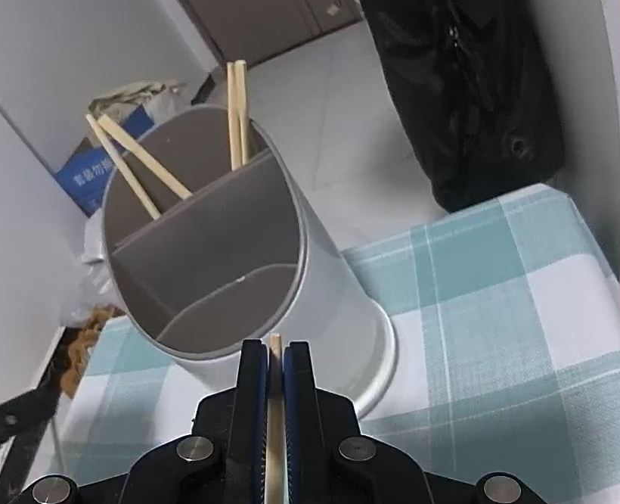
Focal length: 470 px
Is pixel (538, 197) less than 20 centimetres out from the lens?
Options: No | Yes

No

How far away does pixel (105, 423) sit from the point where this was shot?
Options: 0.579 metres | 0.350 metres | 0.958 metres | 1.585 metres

0.350 metres

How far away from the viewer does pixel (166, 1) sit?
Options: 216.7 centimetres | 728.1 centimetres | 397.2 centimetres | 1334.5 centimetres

216.7 centimetres

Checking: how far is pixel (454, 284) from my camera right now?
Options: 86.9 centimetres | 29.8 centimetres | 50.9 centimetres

29.8 centimetres

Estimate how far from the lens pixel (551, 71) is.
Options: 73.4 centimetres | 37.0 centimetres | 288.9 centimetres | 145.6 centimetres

37.0 centimetres

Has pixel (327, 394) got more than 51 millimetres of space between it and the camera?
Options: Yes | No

Yes

